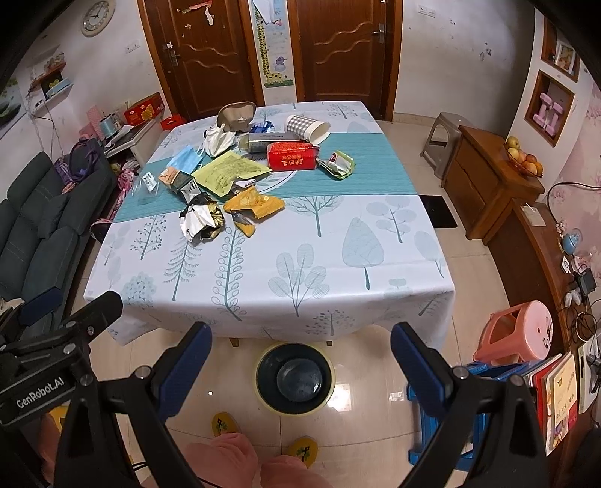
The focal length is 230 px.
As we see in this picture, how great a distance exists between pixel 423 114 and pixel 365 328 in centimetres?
224.1

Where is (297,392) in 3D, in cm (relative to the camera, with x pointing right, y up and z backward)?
(-1.4, -50.9, -76.5)

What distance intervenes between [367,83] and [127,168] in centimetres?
239.8

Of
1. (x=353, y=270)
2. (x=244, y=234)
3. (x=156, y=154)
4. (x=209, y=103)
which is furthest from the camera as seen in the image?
(x=209, y=103)

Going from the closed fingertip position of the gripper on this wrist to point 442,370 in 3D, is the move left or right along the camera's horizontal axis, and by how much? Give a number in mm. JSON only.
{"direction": "right", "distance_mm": 53}

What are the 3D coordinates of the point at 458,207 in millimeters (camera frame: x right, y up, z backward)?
(983, 318, -1165)

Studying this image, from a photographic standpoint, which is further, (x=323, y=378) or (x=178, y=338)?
(x=178, y=338)

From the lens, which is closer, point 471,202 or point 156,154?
point 156,154

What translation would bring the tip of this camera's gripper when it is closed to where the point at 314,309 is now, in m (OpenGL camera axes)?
(0.016, -0.029, -0.161)

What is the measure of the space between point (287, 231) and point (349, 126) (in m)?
0.370

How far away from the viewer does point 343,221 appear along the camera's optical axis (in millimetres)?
341

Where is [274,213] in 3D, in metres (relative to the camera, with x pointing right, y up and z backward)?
(-0.044, 0.071, -0.361)

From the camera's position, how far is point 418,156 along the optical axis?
154.1cm

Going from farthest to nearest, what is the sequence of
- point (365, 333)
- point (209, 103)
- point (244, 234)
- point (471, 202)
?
point (209, 103) → point (471, 202) → point (365, 333) → point (244, 234)

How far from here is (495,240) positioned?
975 mm

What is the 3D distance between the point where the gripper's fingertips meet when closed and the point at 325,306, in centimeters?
16.3

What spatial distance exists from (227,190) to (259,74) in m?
1.837

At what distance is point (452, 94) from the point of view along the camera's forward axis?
151.8 cm

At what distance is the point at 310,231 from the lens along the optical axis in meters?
0.336

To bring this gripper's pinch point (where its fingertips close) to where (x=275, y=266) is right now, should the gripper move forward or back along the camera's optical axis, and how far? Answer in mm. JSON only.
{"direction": "forward", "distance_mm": 180}

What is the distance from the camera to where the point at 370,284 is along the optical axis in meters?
0.284

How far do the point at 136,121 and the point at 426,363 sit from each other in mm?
2426

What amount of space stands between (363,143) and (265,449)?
1.057 metres

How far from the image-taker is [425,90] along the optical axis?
61.15 inches

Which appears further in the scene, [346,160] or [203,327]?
[346,160]

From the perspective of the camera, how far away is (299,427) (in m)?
0.704

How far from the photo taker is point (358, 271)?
0.967ft
